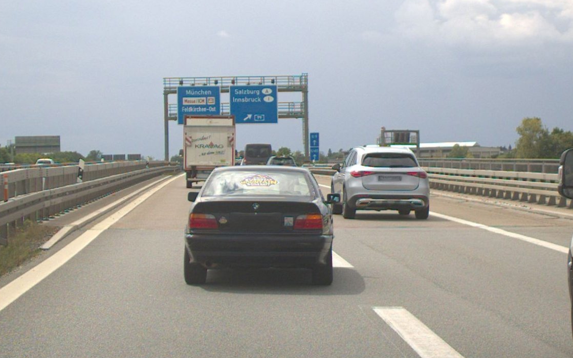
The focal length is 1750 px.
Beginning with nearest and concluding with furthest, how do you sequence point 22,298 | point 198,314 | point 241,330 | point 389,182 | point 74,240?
point 241,330 → point 198,314 → point 22,298 → point 74,240 → point 389,182

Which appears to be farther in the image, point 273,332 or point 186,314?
point 186,314

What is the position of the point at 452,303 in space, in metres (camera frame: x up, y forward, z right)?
(-1.26, 17.92, 1.69)

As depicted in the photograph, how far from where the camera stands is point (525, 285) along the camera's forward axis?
20.2m

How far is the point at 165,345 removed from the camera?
13.7 metres

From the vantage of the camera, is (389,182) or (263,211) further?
(389,182)

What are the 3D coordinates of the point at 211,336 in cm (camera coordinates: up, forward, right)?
(-128, 1441, -62)

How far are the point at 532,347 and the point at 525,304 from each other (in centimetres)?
387

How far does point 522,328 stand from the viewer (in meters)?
15.5

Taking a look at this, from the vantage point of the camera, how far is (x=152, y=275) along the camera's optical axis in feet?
70.1

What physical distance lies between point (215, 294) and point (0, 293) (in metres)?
2.28

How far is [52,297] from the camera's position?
1793 centimetres

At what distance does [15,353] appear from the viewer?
42.9 feet

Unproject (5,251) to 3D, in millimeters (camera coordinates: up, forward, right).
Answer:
(-1017, 24555, -3950)

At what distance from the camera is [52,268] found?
22278 millimetres

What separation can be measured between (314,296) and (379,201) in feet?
64.0

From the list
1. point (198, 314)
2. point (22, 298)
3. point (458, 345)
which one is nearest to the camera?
point (458, 345)

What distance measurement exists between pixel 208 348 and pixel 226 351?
0.29m

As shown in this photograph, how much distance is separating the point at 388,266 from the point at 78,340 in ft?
32.3

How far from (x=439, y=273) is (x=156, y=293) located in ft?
15.1

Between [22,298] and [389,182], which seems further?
[389,182]

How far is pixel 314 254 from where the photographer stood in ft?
59.0

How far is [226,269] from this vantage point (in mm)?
18150
